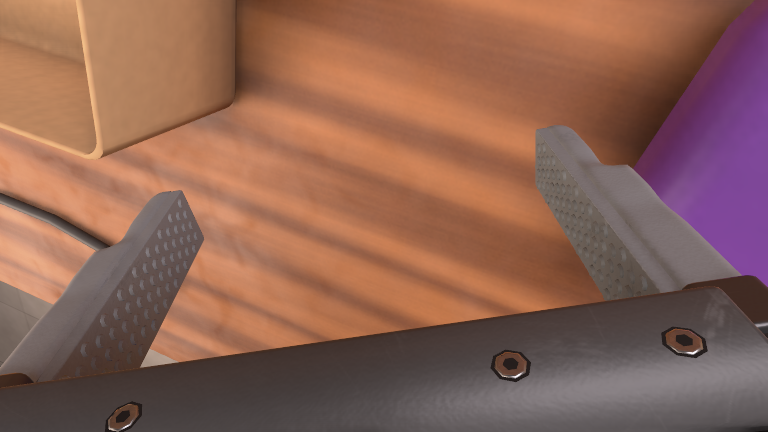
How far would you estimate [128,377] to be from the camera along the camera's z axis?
2.68 inches

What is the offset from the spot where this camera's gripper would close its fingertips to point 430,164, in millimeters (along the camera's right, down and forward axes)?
(31, -17, 86)

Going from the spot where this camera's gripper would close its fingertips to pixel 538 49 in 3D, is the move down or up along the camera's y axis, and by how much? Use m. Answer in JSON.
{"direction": "up", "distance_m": 0.060}

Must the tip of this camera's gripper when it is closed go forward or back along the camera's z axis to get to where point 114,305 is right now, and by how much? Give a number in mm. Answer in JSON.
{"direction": "back", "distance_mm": 42}

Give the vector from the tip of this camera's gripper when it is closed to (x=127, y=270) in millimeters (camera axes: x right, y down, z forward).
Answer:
(-56, 23, -35)

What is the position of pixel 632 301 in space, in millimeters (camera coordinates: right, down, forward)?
(33, 11, 64)

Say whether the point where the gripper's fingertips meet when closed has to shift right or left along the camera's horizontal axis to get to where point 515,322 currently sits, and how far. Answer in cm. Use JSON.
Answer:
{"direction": "right", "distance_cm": 2.5}

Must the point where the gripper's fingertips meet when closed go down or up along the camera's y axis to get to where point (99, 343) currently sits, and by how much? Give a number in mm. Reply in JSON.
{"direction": "down", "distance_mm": 37}

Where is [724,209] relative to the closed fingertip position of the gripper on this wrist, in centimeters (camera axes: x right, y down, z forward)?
(11.9, 0.7, 0.3)

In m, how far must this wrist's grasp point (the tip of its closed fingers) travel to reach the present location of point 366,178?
0.10

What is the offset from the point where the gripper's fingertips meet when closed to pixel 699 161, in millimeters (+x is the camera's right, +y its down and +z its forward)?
(110, -8, 2)

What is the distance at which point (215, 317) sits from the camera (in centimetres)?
35.2

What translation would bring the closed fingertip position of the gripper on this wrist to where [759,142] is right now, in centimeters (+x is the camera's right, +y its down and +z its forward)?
(12.1, -1.3, -0.9)

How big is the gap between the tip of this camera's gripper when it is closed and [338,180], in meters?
0.11

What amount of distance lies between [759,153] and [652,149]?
36mm

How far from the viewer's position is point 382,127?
23.8cm

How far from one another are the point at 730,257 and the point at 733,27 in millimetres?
76

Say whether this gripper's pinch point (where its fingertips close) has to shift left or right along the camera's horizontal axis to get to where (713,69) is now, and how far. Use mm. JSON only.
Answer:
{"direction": "right", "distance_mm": 115}

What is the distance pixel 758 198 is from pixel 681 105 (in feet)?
0.13

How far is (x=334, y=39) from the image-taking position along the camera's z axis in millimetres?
227
